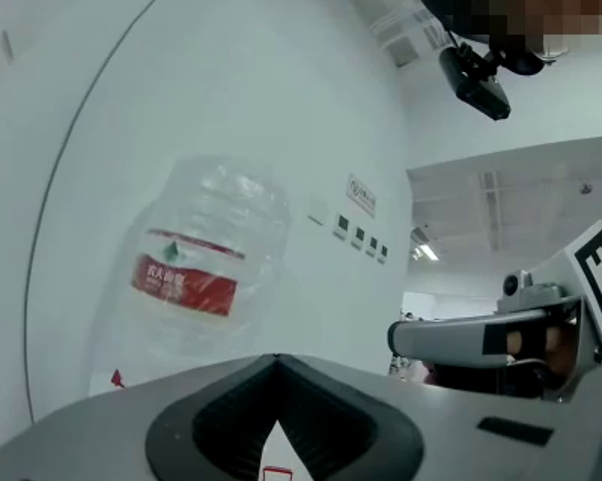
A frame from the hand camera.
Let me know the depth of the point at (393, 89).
158.7 cm
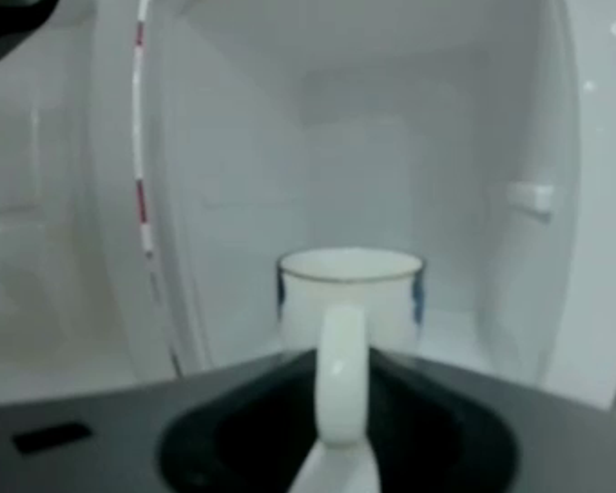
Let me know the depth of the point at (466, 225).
23.8 cm
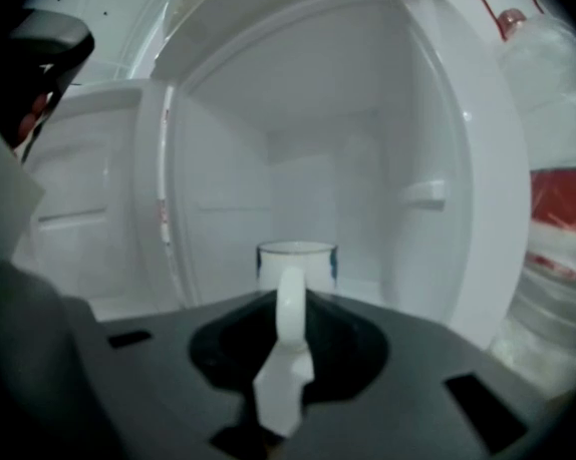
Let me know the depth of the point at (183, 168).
14.5 cm
